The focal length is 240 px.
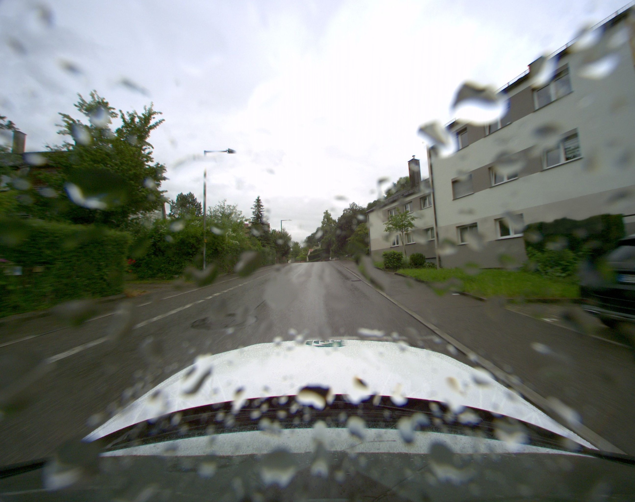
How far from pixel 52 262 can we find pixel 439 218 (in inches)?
682

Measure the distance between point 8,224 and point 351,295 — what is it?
8.72m

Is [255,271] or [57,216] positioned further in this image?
[255,271]

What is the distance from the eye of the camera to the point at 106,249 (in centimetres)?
775

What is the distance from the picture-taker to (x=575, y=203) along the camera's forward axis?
9646mm

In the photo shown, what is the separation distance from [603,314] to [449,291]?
4.06m

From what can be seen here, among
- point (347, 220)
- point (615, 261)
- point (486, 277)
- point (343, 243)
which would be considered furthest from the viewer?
point (343, 243)

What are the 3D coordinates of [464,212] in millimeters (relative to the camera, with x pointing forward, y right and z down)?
(13715, 8223, -2112)

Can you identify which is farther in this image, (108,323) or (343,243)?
(343,243)

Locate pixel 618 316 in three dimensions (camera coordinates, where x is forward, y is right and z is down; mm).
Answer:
(3264, 4074, 903)

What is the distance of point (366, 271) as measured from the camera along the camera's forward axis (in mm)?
16173

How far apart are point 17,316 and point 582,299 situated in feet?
36.8

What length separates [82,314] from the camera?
6481 mm

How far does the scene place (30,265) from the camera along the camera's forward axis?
5769 millimetres

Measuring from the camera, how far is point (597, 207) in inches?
353

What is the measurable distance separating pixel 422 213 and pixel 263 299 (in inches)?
676

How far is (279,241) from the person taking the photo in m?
41.0

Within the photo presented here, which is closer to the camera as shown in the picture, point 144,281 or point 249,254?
point 144,281

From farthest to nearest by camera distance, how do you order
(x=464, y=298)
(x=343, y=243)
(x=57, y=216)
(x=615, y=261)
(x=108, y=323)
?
(x=343, y=243) > (x=57, y=216) > (x=464, y=298) > (x=108, y=323) > (x=615, y=261)

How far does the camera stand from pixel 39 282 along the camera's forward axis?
19.5ft

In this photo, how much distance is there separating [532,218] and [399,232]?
1247 cm

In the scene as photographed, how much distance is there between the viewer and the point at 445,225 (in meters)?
14.8

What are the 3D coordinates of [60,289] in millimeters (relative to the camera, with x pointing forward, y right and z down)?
(6426, -7060, 1063)
